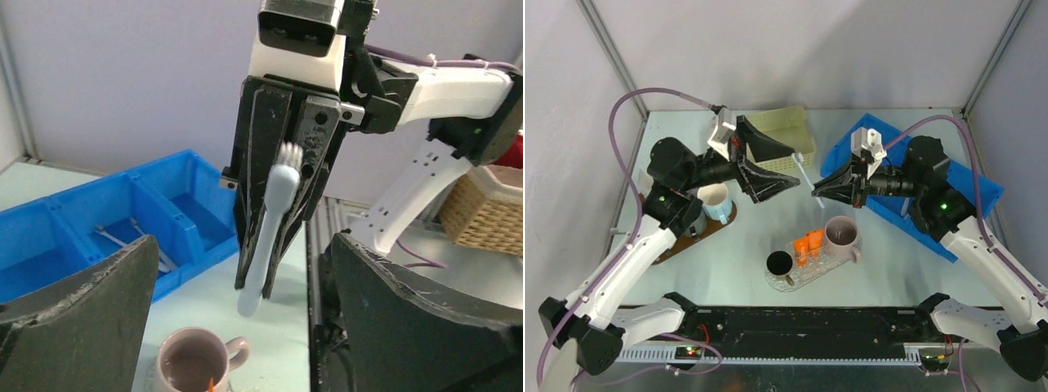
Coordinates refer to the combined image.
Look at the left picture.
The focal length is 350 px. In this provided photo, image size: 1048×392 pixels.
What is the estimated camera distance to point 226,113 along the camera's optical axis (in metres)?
0.794

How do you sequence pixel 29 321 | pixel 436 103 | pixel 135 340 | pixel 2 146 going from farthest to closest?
pixel 2 146 > pixel 436 103 > pixel 135 340 > pixel 29 321

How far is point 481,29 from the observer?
0.658 m

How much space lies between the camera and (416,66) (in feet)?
1.205

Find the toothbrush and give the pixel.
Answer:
[272, 220]

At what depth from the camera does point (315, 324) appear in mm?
614

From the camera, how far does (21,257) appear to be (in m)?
0.591

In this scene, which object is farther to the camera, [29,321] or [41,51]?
[41,51]

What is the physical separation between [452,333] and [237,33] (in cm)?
72.2

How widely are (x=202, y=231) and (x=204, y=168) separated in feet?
0.436

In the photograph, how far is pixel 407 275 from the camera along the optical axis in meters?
0.097

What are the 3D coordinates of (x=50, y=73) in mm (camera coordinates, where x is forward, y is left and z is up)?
(763, 474, 274)

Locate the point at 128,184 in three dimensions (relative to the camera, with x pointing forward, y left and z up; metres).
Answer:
(0.681, 0.264, 0.022)

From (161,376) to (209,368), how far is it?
3.40 inches

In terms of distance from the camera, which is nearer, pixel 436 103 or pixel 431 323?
pixel 431 323

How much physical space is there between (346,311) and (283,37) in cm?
15.2

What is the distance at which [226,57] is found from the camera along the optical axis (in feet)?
2.364

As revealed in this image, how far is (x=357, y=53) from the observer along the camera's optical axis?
293 mm
